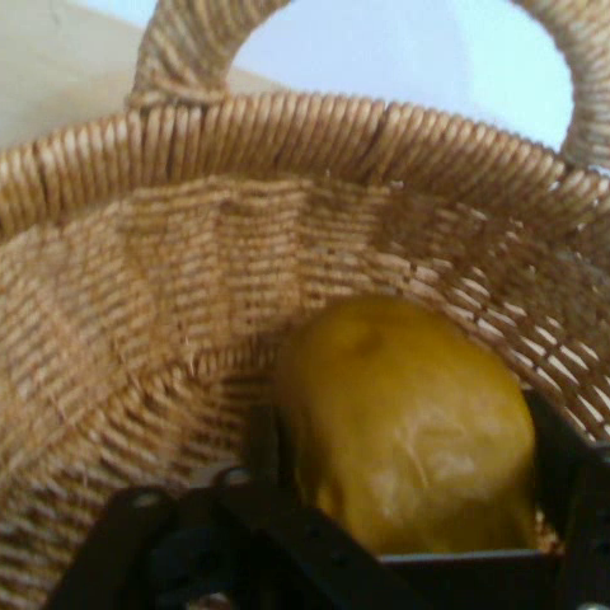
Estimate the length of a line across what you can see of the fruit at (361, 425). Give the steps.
Actual size: about 5.8 cm
Endpoints: (251, 430), (532, 419)
Apparent size = sqrt((532 - 251)^2 + (430 - 419)^2) = 281 px
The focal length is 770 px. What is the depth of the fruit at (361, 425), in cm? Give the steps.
Depth = focal length * actual size / apparent size = 770 * 5.8 / 281 = 15.9 cm
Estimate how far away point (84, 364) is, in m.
0.204
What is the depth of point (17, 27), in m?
0.244
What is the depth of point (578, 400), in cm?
21.5
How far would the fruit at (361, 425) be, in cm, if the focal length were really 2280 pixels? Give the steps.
Depth = focal length * actual size / apparent size = 2280 * 5.8 / 281 = 47.1 cm
